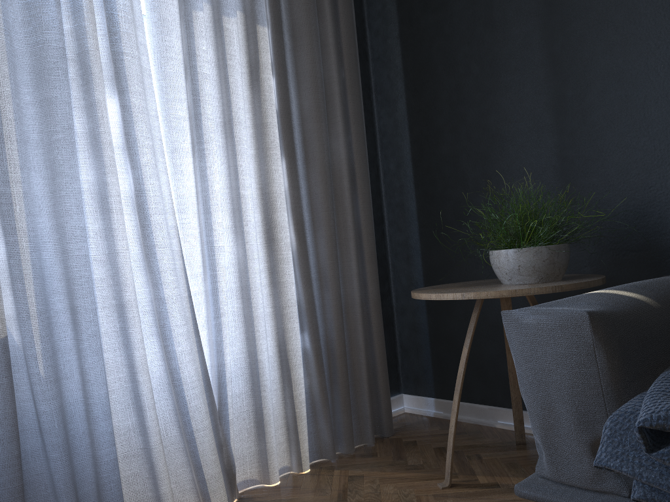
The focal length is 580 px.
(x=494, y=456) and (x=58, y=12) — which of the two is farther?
(x=494, y=456)

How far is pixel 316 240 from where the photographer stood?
2203 millimetres

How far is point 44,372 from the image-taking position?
1475mm

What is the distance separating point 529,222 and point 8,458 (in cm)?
152

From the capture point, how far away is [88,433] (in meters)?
1.57

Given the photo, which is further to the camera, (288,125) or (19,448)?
(288,125)

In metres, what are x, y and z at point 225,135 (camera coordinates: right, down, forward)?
(-0.37, -0.42, 1.95)

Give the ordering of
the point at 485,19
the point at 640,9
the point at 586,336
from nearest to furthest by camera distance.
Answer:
the point at 586,336, the point at 640,9, the point at 485,19

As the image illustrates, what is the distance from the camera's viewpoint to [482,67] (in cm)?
229

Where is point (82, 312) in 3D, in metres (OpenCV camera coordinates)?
(-0.67, 0.14, 1.54)

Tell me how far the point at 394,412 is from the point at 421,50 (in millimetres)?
1610

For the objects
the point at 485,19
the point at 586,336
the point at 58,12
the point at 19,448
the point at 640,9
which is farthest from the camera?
the point at 485,19

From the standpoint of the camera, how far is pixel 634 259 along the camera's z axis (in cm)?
192

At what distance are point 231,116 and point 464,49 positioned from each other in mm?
1026

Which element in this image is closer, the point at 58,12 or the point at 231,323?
the point at 58,12

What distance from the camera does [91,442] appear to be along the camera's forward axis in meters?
1.56

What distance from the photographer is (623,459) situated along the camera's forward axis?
1.02m

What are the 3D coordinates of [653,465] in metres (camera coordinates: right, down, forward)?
(0.54, 0.35, 0.98)

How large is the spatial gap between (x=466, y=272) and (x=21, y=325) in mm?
1643

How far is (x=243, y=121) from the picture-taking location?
1.97 m

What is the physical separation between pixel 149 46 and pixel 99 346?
0.94 m

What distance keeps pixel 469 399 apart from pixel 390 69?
1.50 m

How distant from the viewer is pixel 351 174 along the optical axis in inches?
92.7
